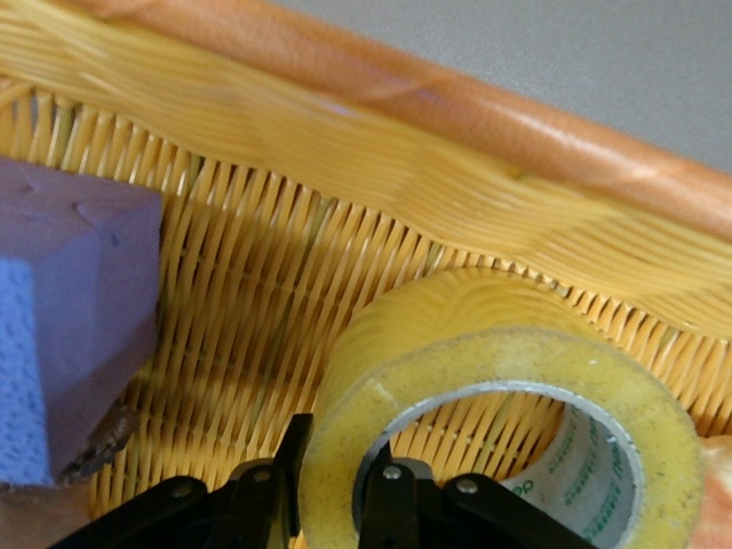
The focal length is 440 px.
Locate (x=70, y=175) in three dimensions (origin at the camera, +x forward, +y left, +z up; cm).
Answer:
(14.5, 9.9, 3.3)

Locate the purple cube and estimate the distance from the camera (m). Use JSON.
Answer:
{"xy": [69, 309], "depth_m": 0.113}

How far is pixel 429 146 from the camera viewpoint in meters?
0.087

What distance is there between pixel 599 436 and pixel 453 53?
0.422ft

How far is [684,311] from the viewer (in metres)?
0.136

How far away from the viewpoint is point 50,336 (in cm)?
10.7

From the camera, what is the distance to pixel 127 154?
14.9cm

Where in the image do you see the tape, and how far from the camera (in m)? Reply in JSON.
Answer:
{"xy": [458, 332], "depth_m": 0.112}

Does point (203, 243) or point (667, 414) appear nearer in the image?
point (667, 414)

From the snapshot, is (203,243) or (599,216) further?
(203,243)

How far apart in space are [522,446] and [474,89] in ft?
0.474

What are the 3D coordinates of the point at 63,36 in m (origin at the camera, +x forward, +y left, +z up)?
(0.091, 0.063, 0.050)

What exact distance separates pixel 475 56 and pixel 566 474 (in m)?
0.146

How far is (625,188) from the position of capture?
8.3 cm

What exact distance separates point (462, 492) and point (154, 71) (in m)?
0.120

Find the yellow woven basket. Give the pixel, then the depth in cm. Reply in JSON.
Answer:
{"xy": [287, 195], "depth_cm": 15.0}

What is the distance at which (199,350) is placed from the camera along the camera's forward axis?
169 mm

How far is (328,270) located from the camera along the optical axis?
0.157 metres

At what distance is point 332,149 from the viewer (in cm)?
10.6

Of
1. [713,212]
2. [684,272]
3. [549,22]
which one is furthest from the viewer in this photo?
[549,22]
